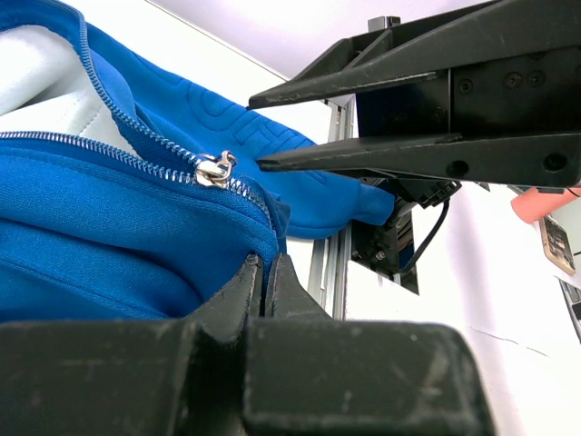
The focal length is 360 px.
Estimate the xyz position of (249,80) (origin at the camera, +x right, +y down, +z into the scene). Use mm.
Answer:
(-55, -227, 571)

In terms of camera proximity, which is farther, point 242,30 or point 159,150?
point 242,30

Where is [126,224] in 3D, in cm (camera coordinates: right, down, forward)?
(-6.2, 0.1, 14.1)

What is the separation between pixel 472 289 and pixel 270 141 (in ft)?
1.241

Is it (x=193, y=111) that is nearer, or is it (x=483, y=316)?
(x=193, y=111)

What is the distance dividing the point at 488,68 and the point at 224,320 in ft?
0.463

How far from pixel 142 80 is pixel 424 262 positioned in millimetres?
445

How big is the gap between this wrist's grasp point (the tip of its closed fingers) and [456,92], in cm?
10.7

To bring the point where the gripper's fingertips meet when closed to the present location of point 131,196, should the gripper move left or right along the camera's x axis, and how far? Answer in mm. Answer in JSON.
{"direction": "left", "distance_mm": 55}

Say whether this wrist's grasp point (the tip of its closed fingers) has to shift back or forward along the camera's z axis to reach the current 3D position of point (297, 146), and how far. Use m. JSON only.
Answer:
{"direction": "forward", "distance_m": 0.310}

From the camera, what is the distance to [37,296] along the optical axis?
0.154 m

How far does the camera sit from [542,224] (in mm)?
780

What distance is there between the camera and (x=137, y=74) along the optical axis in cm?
39.9

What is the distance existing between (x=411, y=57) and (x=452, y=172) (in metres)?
0.048

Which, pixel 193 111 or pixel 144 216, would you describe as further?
pixel 193 111

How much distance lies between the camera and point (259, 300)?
98mm

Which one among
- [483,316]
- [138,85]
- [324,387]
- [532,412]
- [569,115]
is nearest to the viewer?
[324,387]

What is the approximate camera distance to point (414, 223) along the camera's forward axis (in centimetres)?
56.0

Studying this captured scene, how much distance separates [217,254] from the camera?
0.484 ft

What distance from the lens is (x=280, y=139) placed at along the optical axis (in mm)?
460

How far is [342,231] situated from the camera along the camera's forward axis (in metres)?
0.473

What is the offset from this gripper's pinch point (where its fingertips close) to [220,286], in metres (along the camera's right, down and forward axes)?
(-0.023, 0.012, 0.009)

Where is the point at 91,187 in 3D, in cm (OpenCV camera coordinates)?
(-7.6, -1.3, 13.9)

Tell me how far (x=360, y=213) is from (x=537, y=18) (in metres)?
0.337

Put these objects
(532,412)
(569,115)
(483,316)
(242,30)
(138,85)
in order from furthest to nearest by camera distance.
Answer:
(242,30), (483,316), (532,412), (138,85), (569,115)

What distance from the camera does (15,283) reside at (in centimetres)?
15.2

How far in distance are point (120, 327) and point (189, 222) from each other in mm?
108
